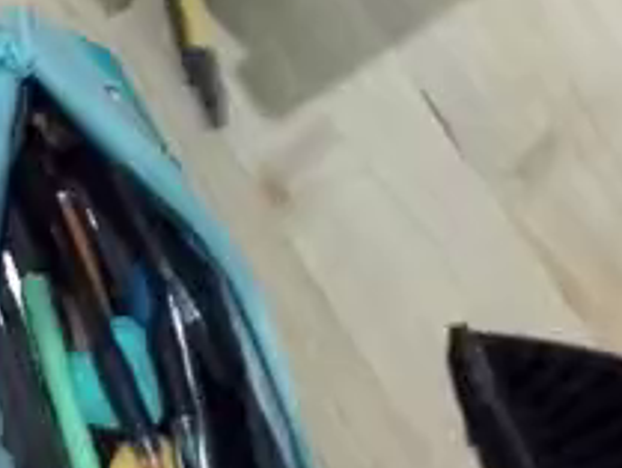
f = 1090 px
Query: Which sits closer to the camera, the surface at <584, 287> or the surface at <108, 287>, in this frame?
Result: The surface at <108, 287>
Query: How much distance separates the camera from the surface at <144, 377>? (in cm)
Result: 39.6 cm
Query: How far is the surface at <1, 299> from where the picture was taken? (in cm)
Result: 38.0 cm
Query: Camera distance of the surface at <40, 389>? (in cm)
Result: 38.7 cm
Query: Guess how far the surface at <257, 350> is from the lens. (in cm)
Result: 35.4 cm
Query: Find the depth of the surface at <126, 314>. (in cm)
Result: 40.4 cm
